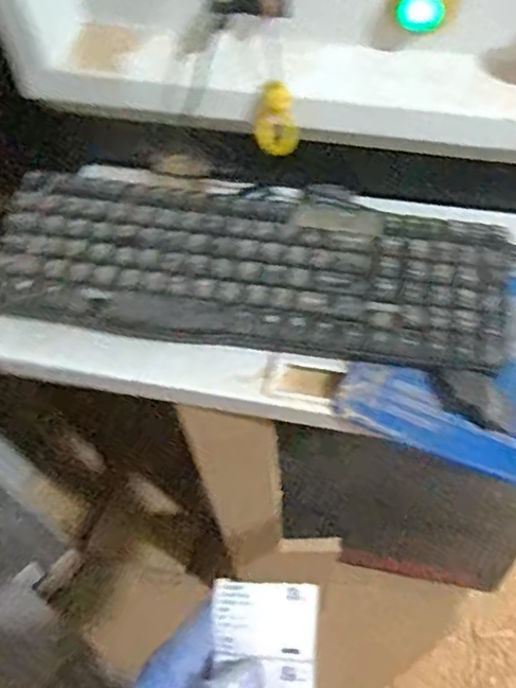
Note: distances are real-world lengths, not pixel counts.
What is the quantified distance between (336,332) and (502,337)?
0.124 meters

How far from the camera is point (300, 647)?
0.401 metres

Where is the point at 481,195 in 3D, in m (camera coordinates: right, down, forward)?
(0.199, -0.132, 0.564)

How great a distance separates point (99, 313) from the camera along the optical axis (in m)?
0.509

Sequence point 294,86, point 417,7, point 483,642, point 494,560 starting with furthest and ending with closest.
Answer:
point 483,642 > point 494,560 > point 294,86 > point 417,7

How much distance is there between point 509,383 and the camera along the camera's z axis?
1.499 ft

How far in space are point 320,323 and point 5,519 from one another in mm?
1154

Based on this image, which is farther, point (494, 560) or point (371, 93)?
point (494, 560)

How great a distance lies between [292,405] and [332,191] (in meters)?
0.214

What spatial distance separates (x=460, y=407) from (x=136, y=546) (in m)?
1.315

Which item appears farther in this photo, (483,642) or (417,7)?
(483,642)

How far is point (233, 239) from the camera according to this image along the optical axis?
51.9cm

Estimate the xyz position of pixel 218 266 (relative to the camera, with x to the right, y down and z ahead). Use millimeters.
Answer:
(-27, -60, 505)

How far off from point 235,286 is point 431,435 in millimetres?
177

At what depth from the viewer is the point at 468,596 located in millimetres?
1396

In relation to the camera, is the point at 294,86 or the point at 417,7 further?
the point at 294,86

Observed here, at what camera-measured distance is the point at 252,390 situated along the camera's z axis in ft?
1.615

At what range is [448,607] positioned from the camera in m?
1.395

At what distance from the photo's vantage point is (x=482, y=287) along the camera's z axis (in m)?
0.478

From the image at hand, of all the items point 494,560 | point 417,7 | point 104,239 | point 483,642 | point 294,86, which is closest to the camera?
point 417,7

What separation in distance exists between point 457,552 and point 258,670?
2.805 ft

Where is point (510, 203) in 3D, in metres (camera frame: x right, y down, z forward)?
(0.221, -0.124, 0.555)

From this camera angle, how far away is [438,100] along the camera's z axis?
0.470m
